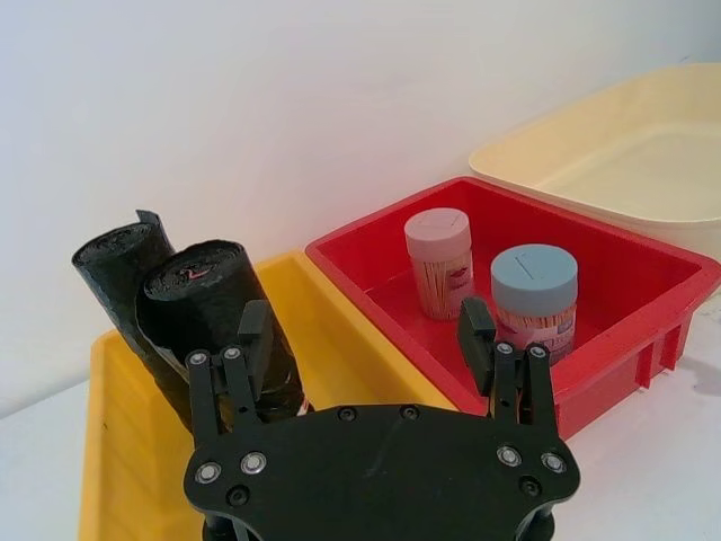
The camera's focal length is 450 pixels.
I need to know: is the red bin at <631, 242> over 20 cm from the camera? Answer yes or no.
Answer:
Yes
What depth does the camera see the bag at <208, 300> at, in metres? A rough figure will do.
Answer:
0.19 m
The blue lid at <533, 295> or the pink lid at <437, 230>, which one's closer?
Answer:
The blue lid
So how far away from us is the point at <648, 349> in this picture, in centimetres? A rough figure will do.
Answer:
28 cm
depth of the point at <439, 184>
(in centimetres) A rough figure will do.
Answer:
48 cm
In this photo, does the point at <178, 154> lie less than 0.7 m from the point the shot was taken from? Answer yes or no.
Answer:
Yes
